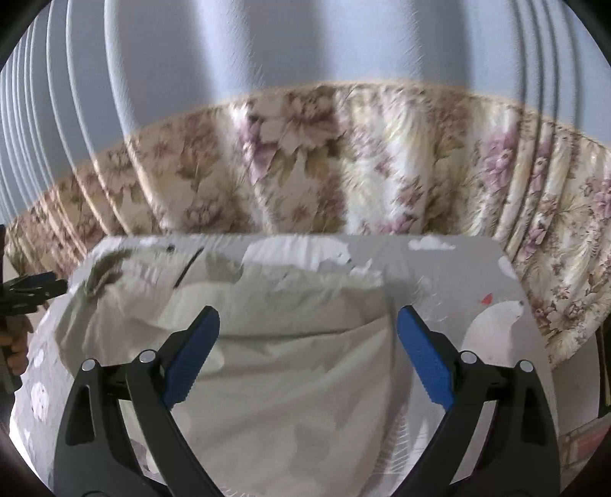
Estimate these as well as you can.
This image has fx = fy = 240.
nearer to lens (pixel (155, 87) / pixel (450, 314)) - pixel (450, 314)
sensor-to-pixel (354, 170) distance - 18 in
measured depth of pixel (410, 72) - 10 in
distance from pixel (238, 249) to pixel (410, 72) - 16 in
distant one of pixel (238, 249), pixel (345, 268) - pixel (238, 249)
